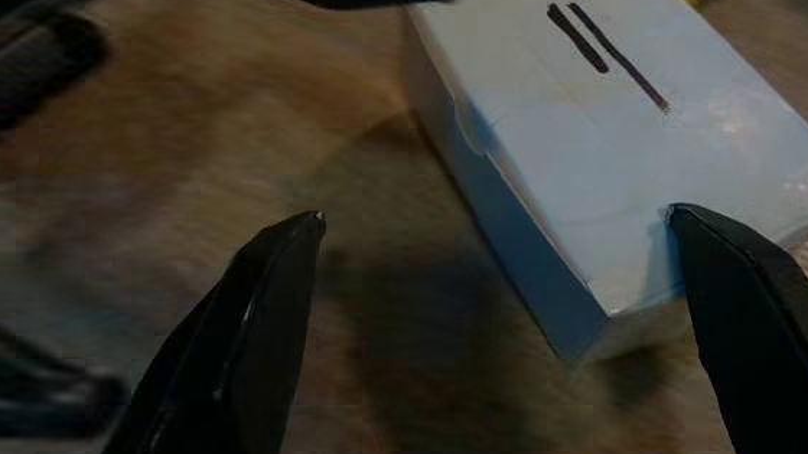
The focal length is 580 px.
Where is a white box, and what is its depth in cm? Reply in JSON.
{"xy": [567, 159], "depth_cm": 12.5}
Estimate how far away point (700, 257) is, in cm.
9.6
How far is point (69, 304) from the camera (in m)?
0.153
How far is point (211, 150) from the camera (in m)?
0.186
